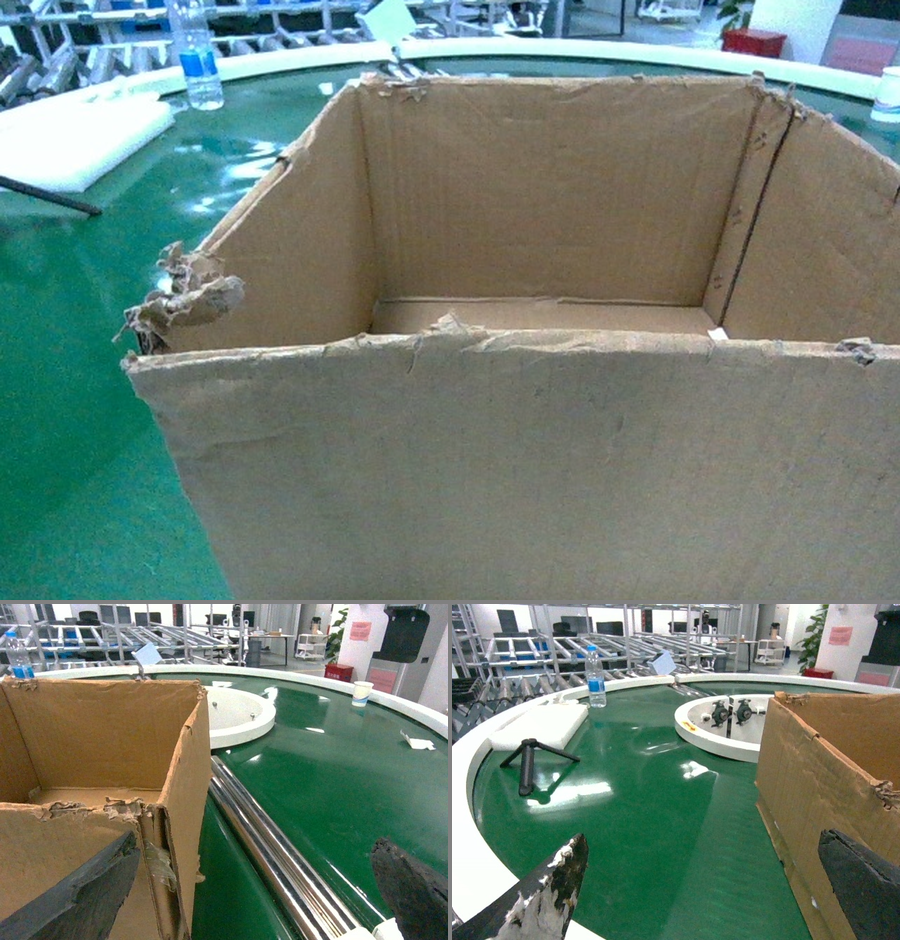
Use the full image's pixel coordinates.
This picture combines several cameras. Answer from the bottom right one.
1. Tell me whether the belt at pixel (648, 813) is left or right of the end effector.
I'd say left.
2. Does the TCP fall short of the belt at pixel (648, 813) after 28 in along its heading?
Nope
